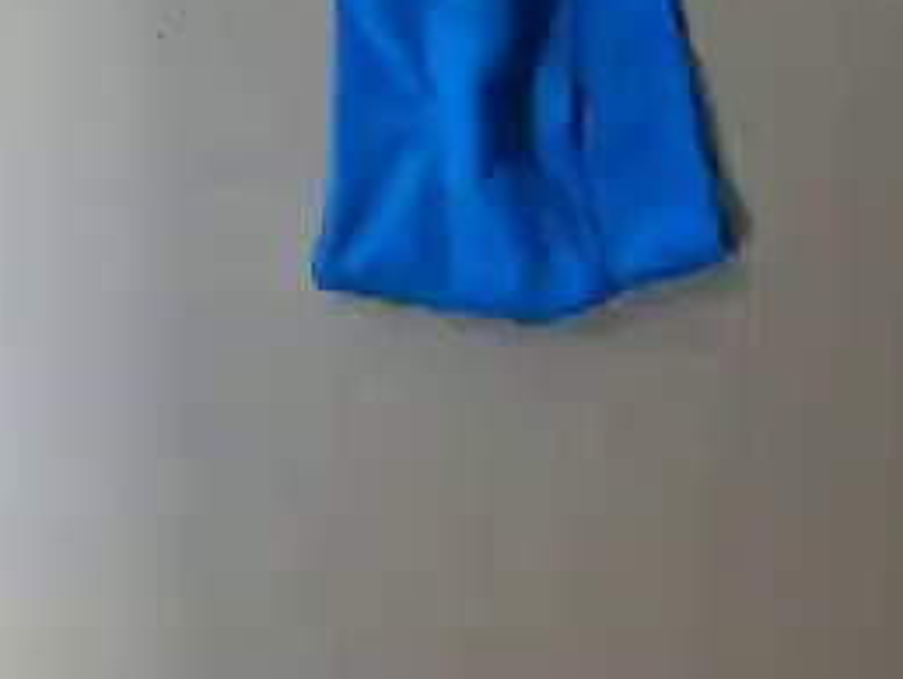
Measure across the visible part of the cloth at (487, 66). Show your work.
True span ≈ 13.8 cm
Opposite edges: (334, 91), (683, 35)
Span in pixels = √((683 − 334)² + (91 − 35)²) = 353 px
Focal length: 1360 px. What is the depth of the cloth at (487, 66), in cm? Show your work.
Depth = focal length × true span / span in pixels = 1360 × 13.8 / 353 = 53.2 cm
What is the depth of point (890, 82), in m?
0.54
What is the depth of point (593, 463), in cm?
57.8
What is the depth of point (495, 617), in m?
0.59
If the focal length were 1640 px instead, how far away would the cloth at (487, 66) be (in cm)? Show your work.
Depth = focal length × true span / span in pixels = 1640 × 13.8 / 353 = 64.1 cm
